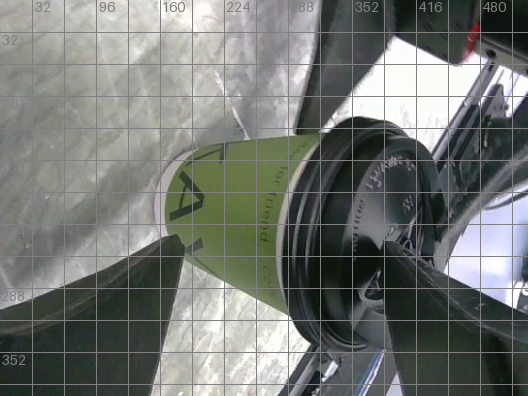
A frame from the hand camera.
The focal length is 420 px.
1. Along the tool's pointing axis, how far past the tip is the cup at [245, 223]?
Still 0.9 centimetres.
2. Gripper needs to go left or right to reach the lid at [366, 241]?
Right!
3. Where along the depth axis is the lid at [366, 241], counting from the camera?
Maybe 13.6 centimetres.
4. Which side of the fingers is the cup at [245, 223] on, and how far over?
Looks like 1.3 centimetres to the left.
